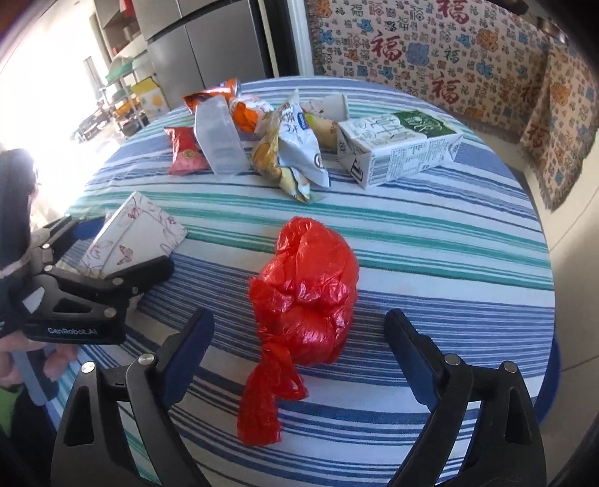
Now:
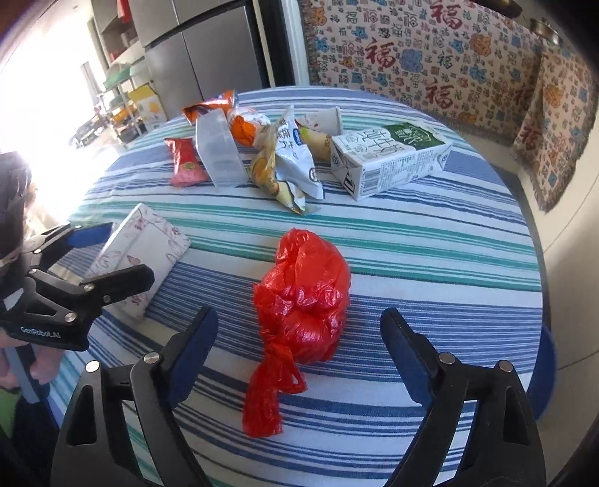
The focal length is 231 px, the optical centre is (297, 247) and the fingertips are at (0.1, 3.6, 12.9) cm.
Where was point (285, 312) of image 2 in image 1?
[284, 308]
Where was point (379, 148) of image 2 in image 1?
[388, 135]
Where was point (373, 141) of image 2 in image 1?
[382, 127]
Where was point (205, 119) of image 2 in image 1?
[205, 106]
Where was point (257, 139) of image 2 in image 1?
[260, 126]
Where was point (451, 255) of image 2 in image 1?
[464, 249]
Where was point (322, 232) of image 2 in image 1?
[327, 222]
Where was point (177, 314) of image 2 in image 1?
[173, 309]
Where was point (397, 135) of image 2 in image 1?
[407, 123]
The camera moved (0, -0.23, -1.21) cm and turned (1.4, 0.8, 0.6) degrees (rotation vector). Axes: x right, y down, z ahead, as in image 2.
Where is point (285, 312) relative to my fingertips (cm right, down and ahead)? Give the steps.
Match in image 1: (284, 308)
Lens distortion: small
Corrected for the turn = (284, 308) rotated by (-1.4, -0.8, -0.6) degrees = (281, 314)
Disparity in x = 281 - 285 = -4 px, too small to triangulate
Depth ≈ 9.9 cm
Right of the camera = (x - centre x) * depth / focal length = (285 - 297) * 9.9 / 231 = -0.5 cm
Down from the camera = (y - centre y) * depth / focal length = (312 - 247) * 9.9 / 231 = 2.8 cm
Offset = (right, down, depth) - fingertips = (-0.5, 2.8, 9.9) - (0.1, 3.6, 12.9) = (-0.6, -0.8, -3.0) cm
Between the fingers? maybe
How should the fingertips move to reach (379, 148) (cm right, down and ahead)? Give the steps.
Match in image 1: (388, 135)
Lens distortion: too large to triangulate
Depth ≈ 16.1 cm
Right of the camera ≈ 6.4 cm
Down from the camera ≈ -7.7 cm
Offset = (right, down, depth) - fingertips = (6.4, -7.7, 16.1) - (0.1, 3.6, 12.9) = (6.3, -11.3, 3.2) cm
Between the fingers? no
